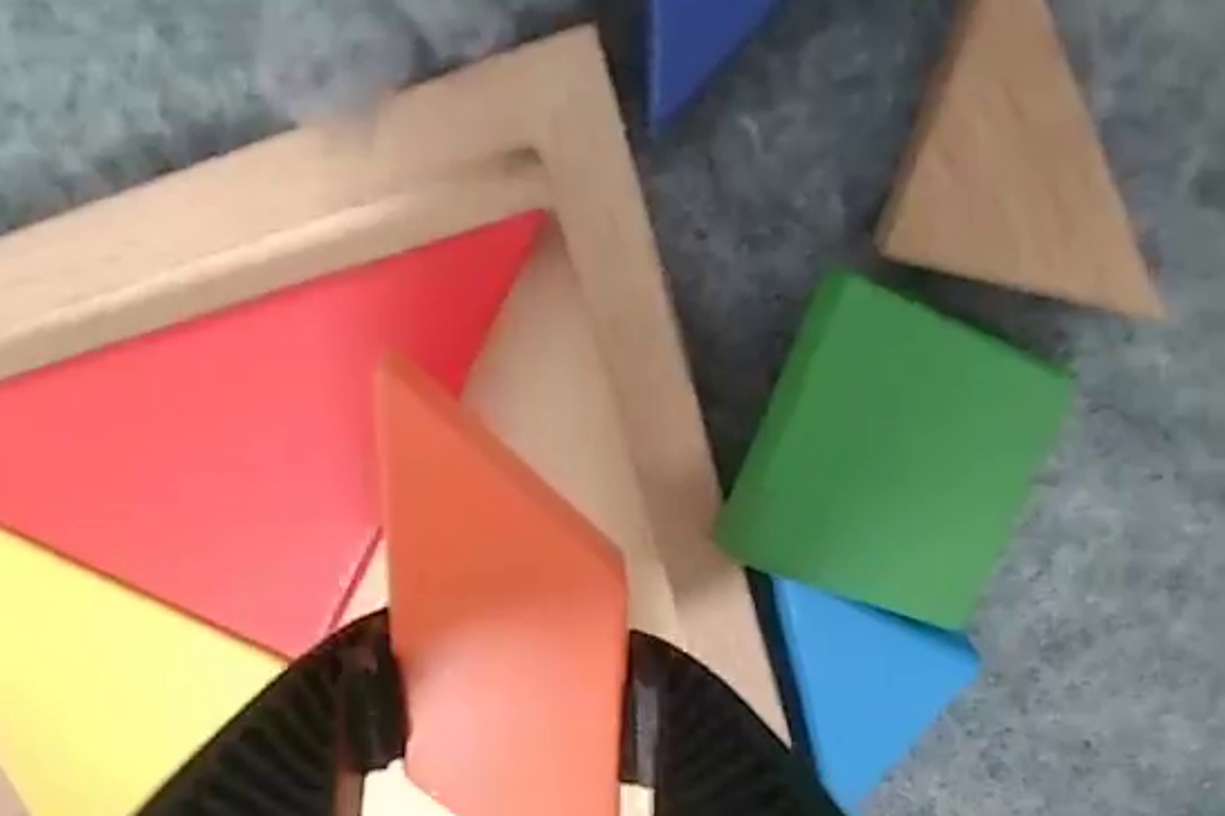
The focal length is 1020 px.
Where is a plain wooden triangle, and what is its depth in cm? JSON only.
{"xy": [1003, 178], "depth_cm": 11.7}
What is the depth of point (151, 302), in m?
0.13
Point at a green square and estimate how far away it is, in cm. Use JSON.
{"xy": [900, 446], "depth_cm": 12.8}
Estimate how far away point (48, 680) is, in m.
0.15
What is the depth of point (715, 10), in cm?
11.0
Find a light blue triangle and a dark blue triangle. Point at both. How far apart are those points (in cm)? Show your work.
Light blue triangle: at (866, 680), depth ~ 14.4 cm
Dark blue triangle: at (722, 10), depth ~ 11.0 cm
Gap across the image ~ 8.3 cm
Depth gap = 14.4 - 11.0 = 3.4 cm
Total distance = sqrt(gap across the image**2 + depth gap**2) = sqrt(8.3**2 + 3.4**2) = 9.0 cm
